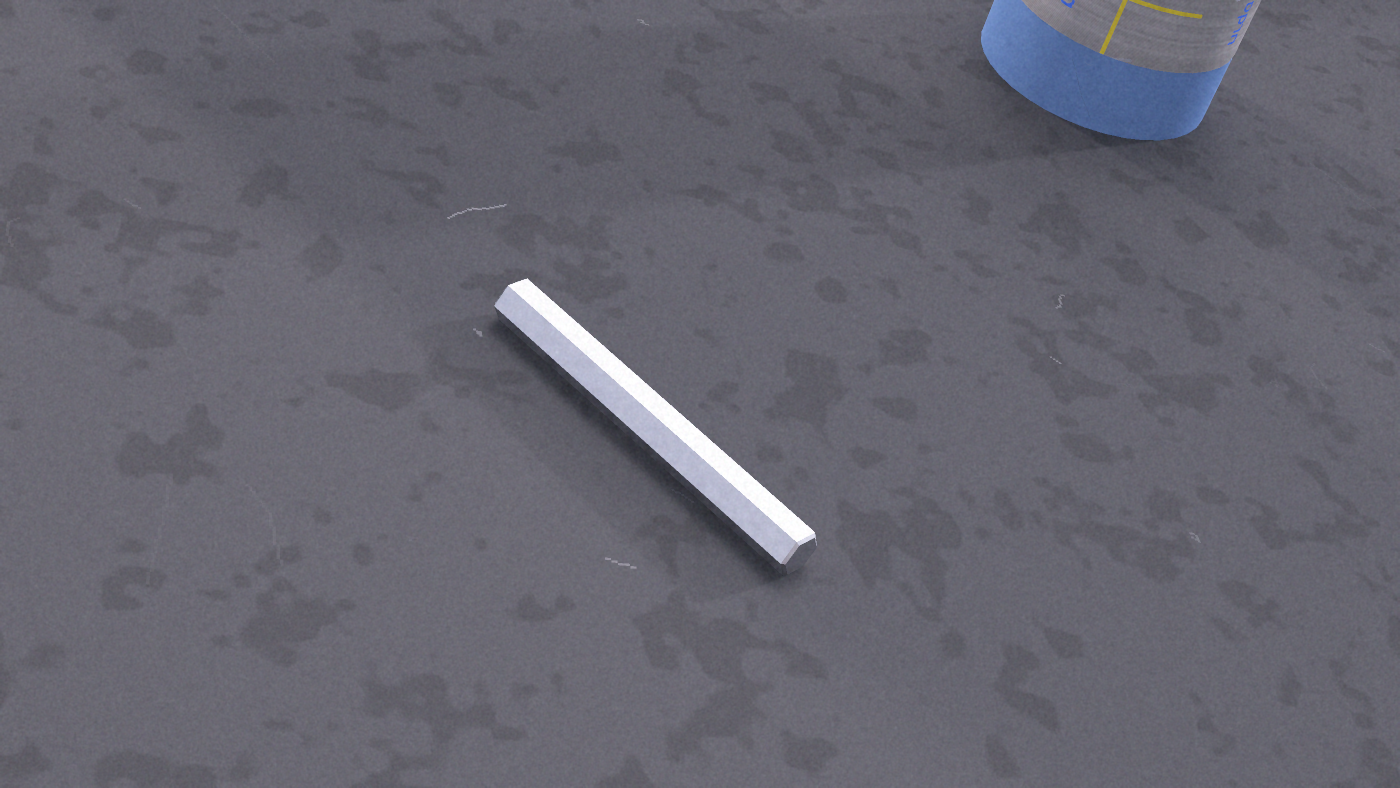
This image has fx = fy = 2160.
Give an estimate of the distance between point [1218, 49] and point [1286, 477].
A. 2 in B. 4 in C. 7 in D. 13 in
-> B
Less than 9 in between the lens and point [1379, 564]?
A. Yes B. No
-> B
What is the Euclidean distance between point [1280, 6] and point [1379, 564]?
A. 7 in B. 20 in C. 32 in D. 12 in
-> A
How big is the depth gap between point [1280, 6] and point [1141, 119]?
A. 3 in B. 1 in C. 5 in
-> A
Of point [708, 487] and point [1286, 477], which one is farther from the camera?
A. point [1286, 477] B. point [708, 487]
-> A
Let me check the distance from point [1141, 119] to point [769, 577].
A. 6 in B. 3 in
-> A
Which sits closer to the camera, point [769, 577] or point [1218, 49], in this frame?
A. point [769, 577] B. point [1218, 49]
-> A
